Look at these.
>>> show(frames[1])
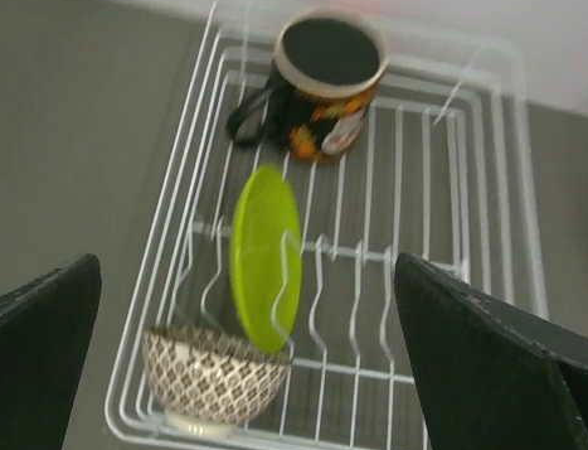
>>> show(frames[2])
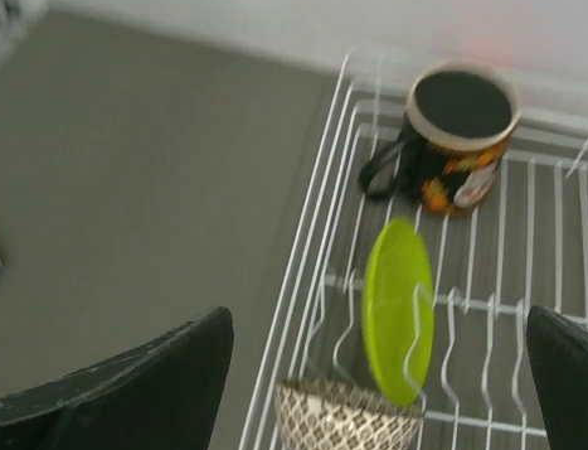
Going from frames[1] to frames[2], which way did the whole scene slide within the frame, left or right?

right

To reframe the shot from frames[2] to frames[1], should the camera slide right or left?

right

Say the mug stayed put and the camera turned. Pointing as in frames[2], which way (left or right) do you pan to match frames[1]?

right

